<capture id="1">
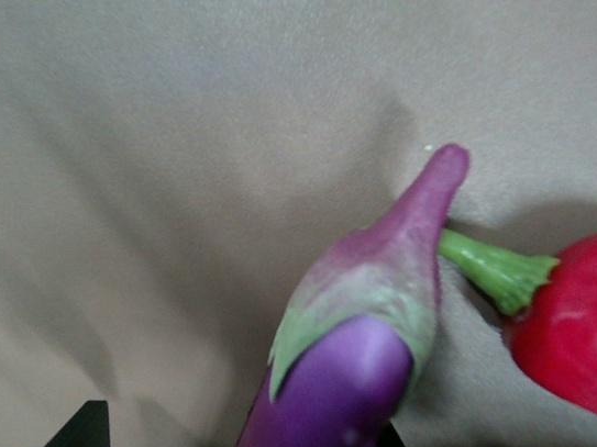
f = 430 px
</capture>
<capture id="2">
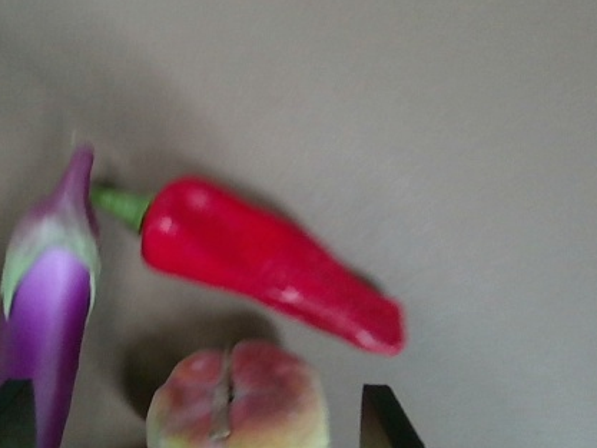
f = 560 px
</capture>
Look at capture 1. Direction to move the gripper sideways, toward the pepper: right.
